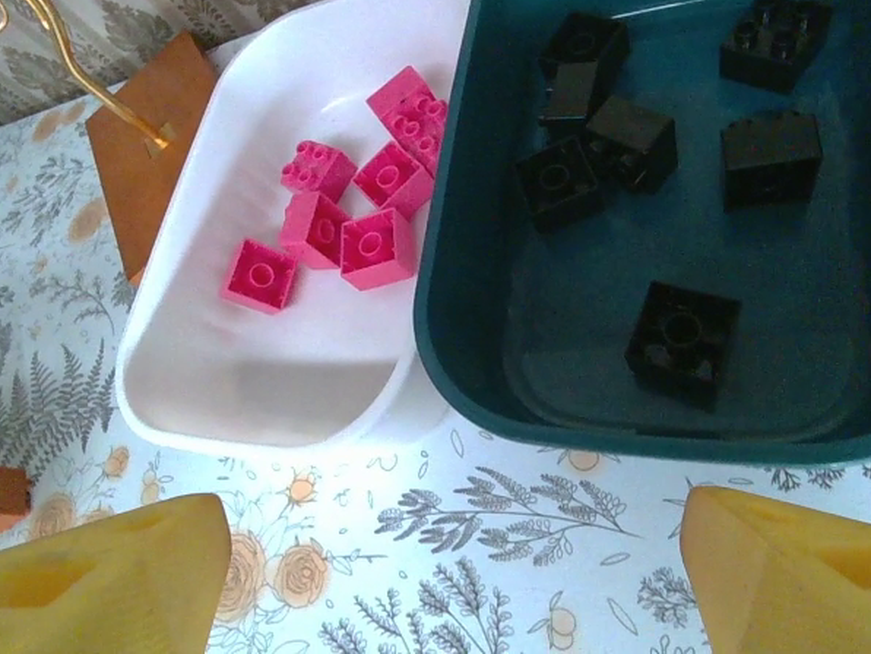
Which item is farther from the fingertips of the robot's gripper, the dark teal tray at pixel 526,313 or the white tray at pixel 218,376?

The white tray.

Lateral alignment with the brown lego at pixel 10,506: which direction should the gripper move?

Left.

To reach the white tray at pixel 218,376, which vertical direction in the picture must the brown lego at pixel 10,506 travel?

Up.

